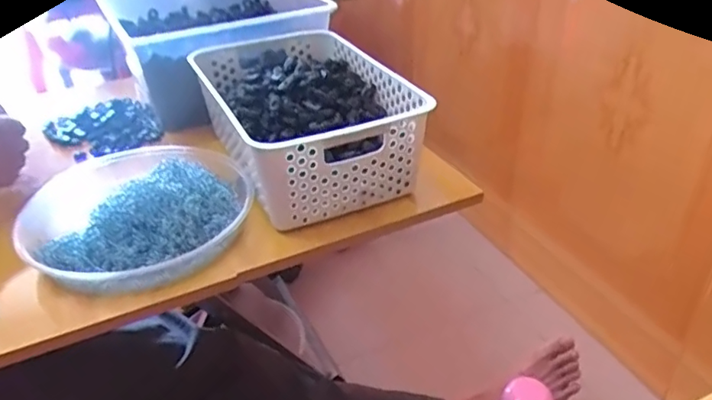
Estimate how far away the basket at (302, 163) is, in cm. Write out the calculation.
Endpoints: (232, 158), (435, 99)
True span ≈ 26.1 cm
Span in the image = sqrt((435 - 232)^2 + (158 - 99)^2) = 211 px
Focal length ≈ 570 px
Depth = focal length * true span / span in the image = 570 * 26.1 / 211 = 70.5 cm
